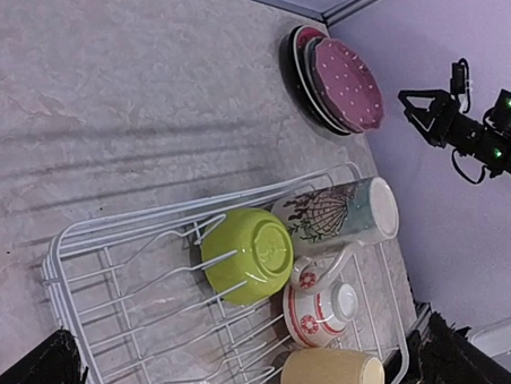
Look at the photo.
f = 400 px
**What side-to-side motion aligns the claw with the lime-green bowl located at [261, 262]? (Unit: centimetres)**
1.8 cm right

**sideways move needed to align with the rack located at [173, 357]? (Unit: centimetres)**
7.2 cm left

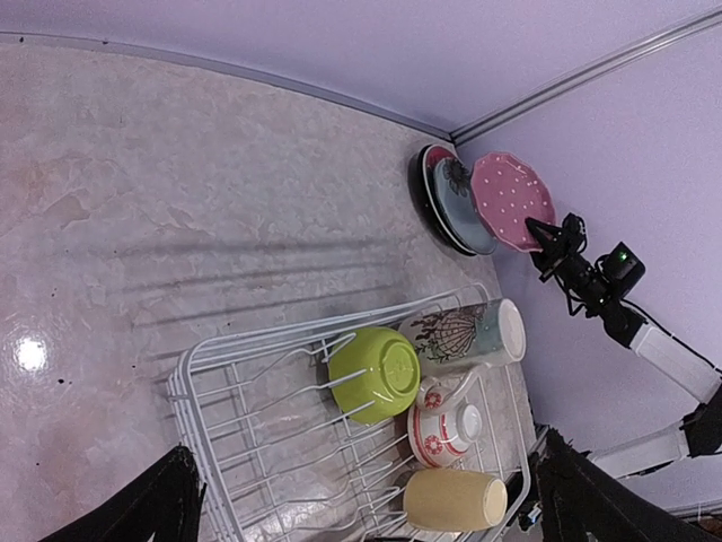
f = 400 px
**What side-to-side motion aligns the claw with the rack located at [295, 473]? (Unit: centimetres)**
6.7 cm left

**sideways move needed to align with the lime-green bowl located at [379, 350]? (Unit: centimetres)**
1.8 cm right

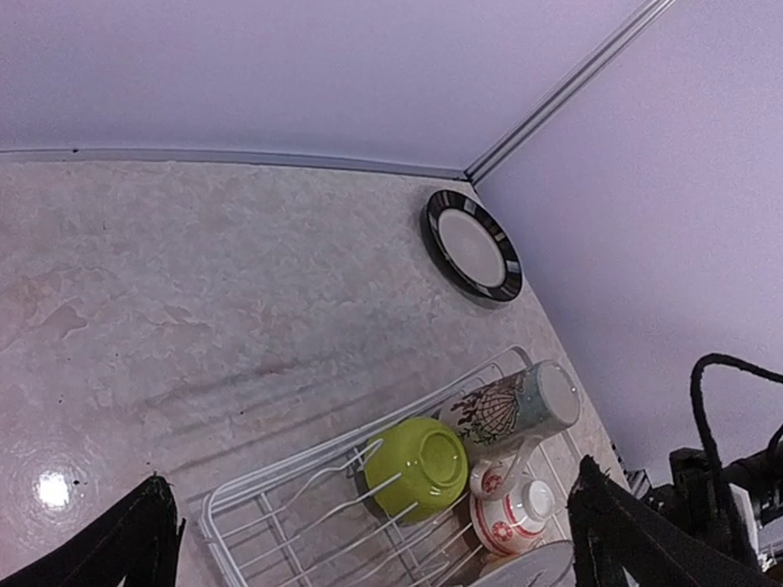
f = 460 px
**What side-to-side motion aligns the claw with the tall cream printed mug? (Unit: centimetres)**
14.3 cm right

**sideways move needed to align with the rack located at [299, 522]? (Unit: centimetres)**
6.0 cm left

